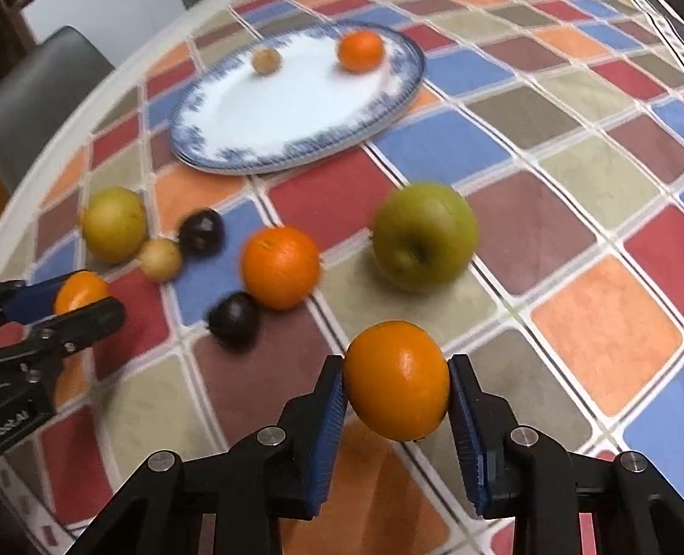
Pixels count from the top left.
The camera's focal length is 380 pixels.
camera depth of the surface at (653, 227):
168 millimeters
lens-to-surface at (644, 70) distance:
244 millimeters
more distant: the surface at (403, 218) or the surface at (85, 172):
the surface at (85, 172)
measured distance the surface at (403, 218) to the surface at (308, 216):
80 millimeters
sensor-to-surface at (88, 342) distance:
142 millimeters
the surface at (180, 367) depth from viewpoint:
186 millimeters
